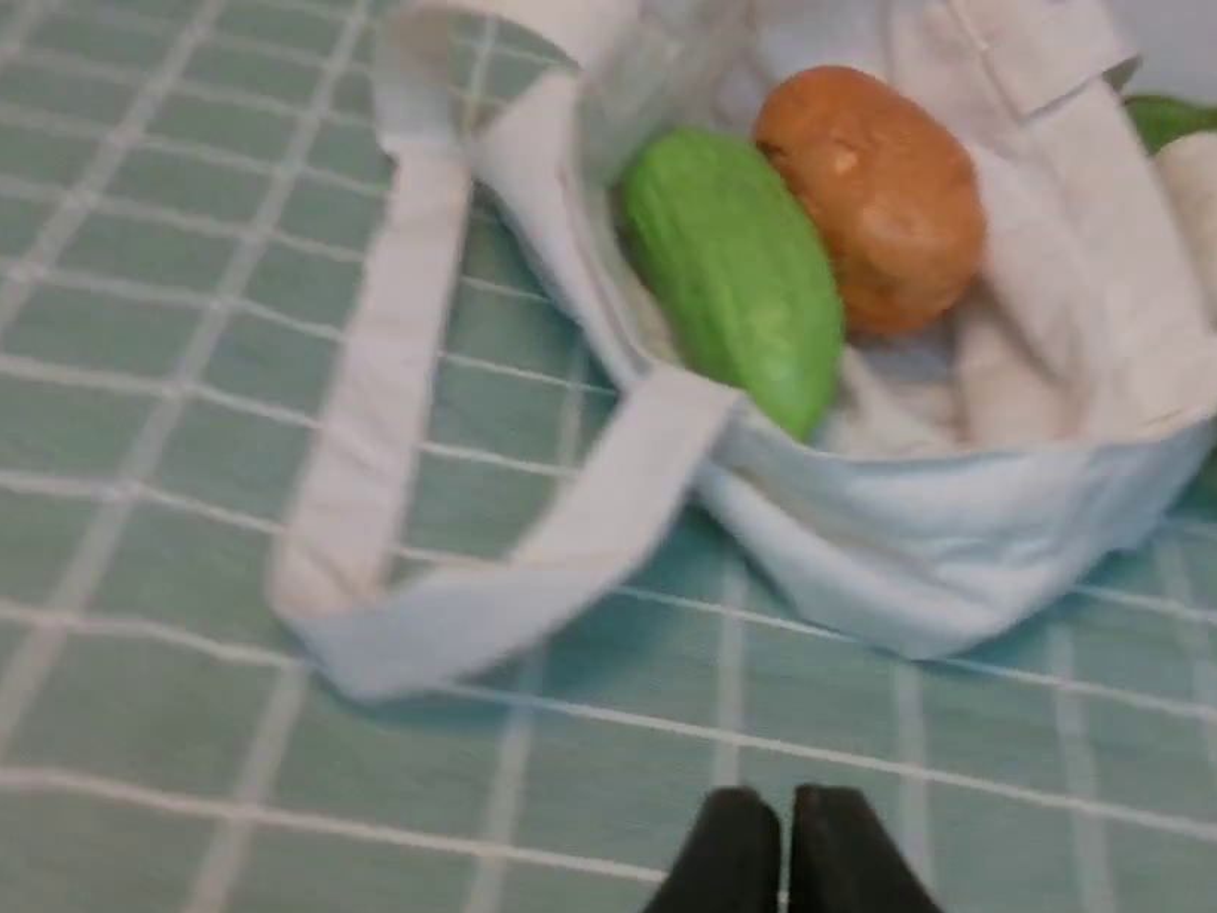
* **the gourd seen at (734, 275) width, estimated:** 1.8 inches
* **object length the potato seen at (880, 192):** 3.4 inches
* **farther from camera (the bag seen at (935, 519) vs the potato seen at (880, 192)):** the potato
